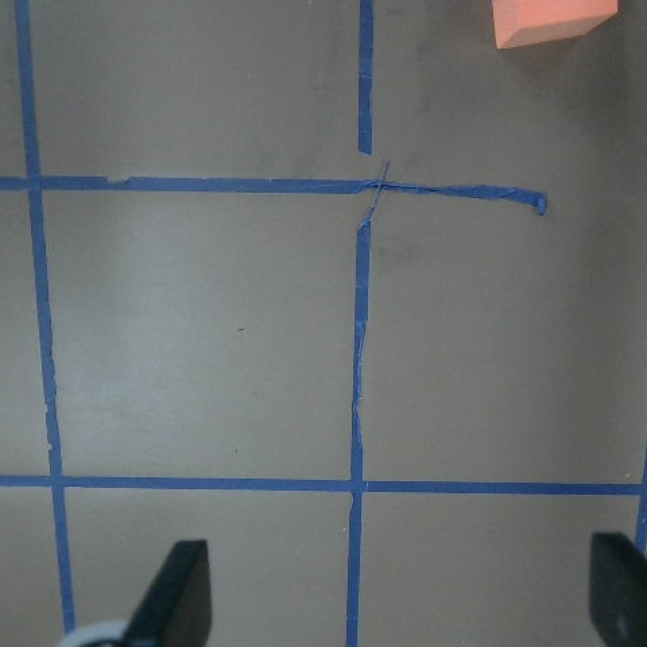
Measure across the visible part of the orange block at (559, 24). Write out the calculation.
Actual span ≈ 6.6 cm
Edges: (495, 24), (597, 24)
Apparent span = 597 - 495 = 102 px
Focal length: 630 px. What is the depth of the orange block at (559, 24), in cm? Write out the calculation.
Depth = focal length · actual span / apparent span = 630 · 6.6 / 102 = 40.8 cm
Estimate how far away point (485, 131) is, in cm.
45.6
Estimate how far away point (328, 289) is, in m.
0.479
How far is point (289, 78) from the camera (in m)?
0.449
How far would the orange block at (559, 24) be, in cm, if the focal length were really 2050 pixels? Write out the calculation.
Depth = focal length · actual span / apparent span = 2050 · 6.6 / 102 = 132.6 cm
